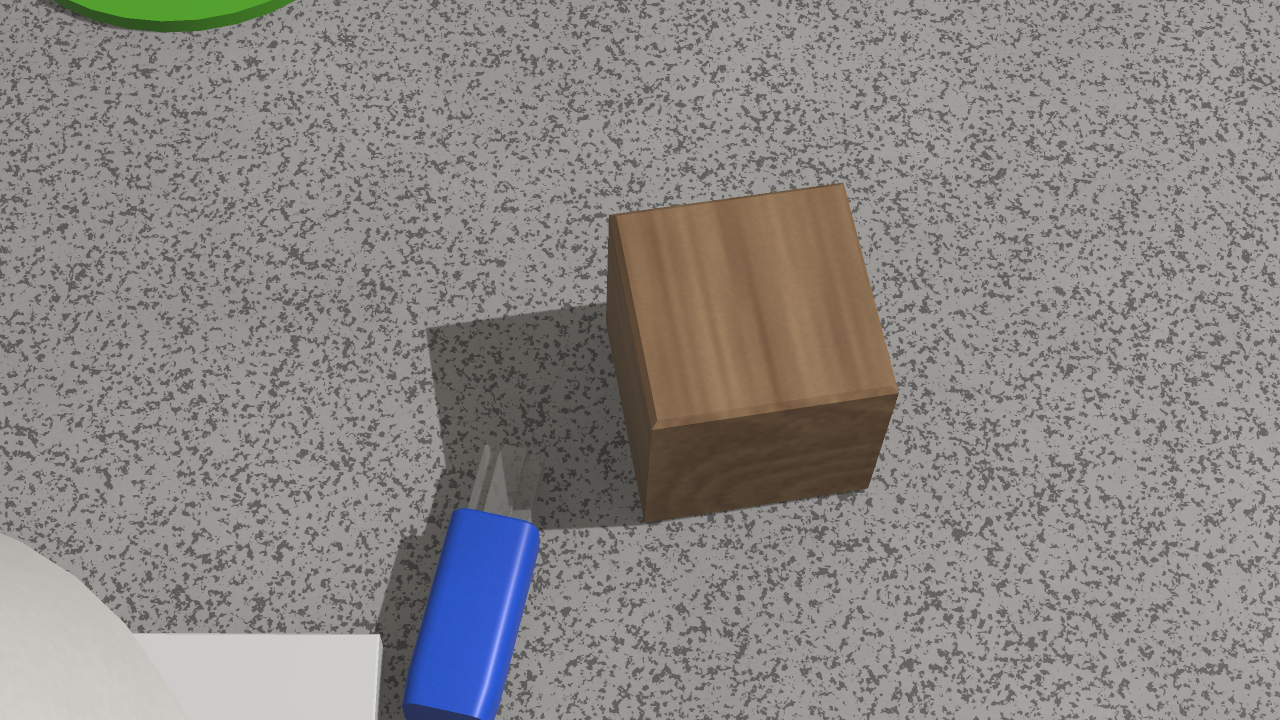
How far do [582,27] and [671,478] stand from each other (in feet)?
0.40

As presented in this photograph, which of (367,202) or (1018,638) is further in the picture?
(367,202)

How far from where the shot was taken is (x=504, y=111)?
430 mm

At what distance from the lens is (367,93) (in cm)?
43.1

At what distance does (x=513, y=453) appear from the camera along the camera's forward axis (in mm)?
379

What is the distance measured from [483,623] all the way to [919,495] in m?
0.09

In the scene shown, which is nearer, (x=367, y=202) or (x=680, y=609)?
(x=680, y=609)

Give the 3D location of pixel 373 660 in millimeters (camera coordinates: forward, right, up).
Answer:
(362, -48, -54)

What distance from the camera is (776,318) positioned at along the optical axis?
358mm

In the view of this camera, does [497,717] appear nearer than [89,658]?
No

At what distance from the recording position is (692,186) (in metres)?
0.42

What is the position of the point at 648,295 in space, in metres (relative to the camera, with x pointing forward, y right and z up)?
(0.360, 0.002, 0.012)

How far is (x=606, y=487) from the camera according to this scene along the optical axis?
15.37 inches

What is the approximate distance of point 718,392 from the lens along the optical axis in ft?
1.15

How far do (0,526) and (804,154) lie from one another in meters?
0.18

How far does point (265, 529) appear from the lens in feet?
1.26

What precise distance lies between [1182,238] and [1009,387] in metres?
0.05
